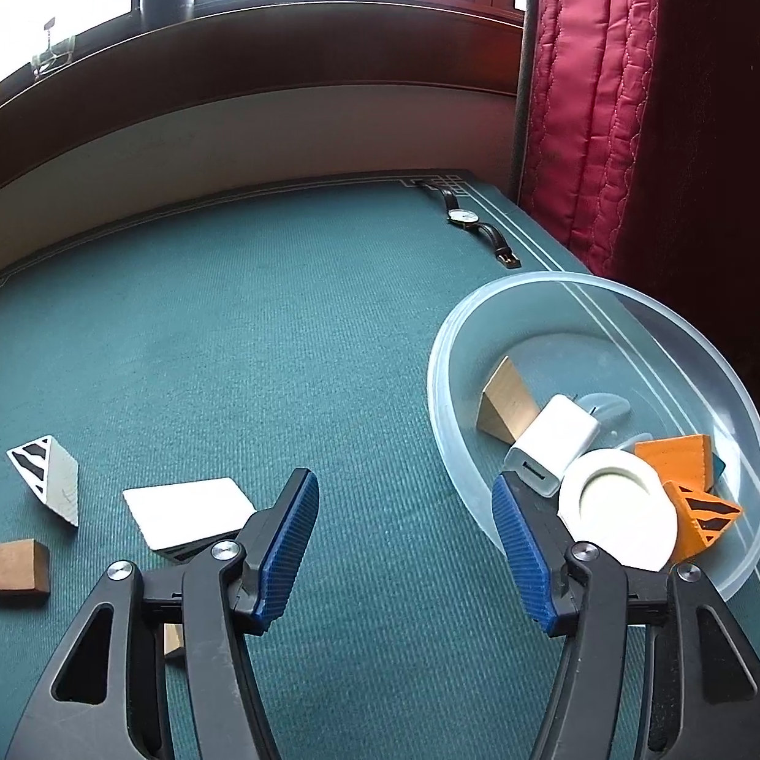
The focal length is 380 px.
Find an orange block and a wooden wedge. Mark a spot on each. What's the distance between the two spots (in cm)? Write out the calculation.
Orange block: at (677, 460), depth ≈ 15.3 cm
Wooden wedge: at (506, 405), depth ≈ 18.3 cm
Difference in the image plane ≈ 9.4 cm
Depth difference = 18.3 - 15.3 = 3.0 cm
Straight-line distance = sqrt(difference in the image plane^2 + depth difference^2) = sqrt(9.4^2 + 3.0^2) = 9.9 cm
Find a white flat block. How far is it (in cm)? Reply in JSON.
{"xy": [187, 508], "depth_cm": 13.1}
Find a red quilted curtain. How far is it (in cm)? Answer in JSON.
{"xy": [616, 116], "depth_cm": 23.7}
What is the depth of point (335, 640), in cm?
12.3
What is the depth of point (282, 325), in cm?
24.0
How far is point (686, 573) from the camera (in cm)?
6.0
